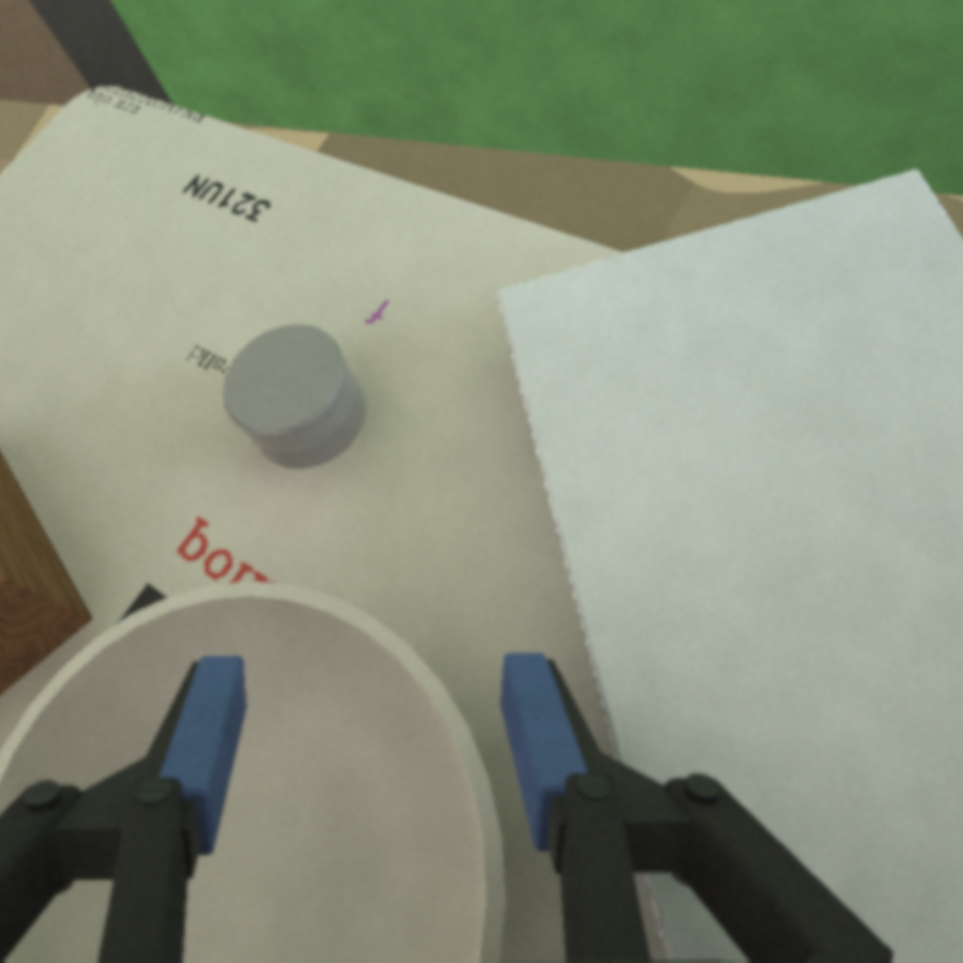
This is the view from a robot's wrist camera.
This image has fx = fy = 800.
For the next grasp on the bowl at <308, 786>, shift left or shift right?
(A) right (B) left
(B)

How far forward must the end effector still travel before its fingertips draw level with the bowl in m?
0.011 m.

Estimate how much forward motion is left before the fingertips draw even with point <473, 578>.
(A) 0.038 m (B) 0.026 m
(A)

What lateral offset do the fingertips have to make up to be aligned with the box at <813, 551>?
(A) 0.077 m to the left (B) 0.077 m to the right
(B)

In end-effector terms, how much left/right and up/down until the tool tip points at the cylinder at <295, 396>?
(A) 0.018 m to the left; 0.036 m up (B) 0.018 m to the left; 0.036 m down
(A)

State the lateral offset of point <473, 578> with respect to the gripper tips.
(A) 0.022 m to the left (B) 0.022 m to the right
(B)

